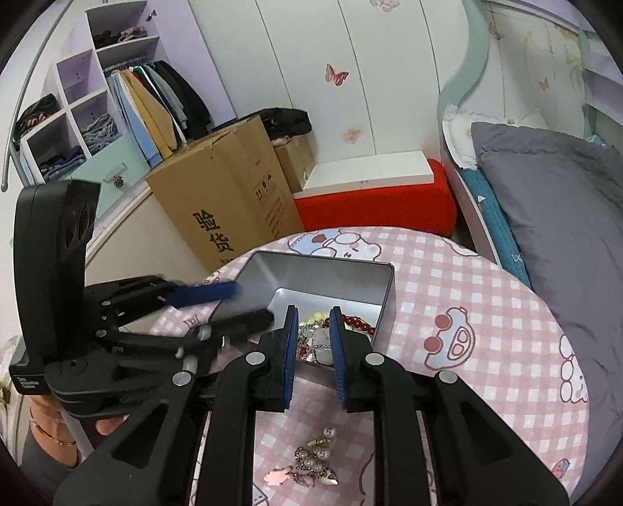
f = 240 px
The distance between the lens and point <490, 214> is 62.2 centimetres.
For point <156, 228> versus point <393, 137>, the deeper object is point <393, 137>.
Seen from the camera, point <314, 221> lies at a depth of 120.4 centimetres.
Comparing point <469, 318> with point <307, 219>, the object at greater depth is point <307, 219>.
Relative to the camera, point <153, 379> sits at a depth of 7.9 centimetres.
The actual distance between point <490, 214> and point <156, 228> is close to 127.7 centimetres.
